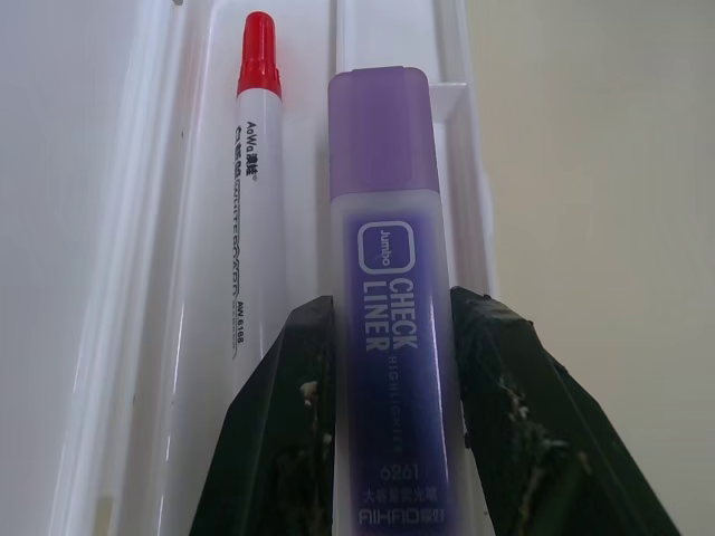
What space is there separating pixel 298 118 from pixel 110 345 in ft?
0.30

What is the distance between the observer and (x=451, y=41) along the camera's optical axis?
0.524ft

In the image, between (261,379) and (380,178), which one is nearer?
(261,379)

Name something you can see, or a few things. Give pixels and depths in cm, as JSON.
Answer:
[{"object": "red marker", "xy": [249, 223], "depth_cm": 12.8}]

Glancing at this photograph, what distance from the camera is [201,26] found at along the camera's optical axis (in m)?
0.16

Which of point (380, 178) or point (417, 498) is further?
point (380, 178)

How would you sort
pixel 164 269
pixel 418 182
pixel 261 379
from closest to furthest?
1. pixel 261 379
2. pixel 418 182
3. pixel 164 269

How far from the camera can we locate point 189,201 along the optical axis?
0.14 metres

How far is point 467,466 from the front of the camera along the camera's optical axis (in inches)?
3.17

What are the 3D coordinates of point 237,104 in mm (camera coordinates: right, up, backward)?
(-40, 54, -143)

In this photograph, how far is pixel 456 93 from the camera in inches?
5.93

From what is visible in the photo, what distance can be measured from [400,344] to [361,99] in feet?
0.20

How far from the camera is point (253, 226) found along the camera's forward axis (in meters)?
0.13

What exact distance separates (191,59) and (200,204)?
0.183 ft

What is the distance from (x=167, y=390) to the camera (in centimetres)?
12.5

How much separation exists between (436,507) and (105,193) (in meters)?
0.13

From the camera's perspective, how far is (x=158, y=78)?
0.15 m

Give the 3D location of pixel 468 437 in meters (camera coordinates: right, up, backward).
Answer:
(0.020, -0.031, -0.082)
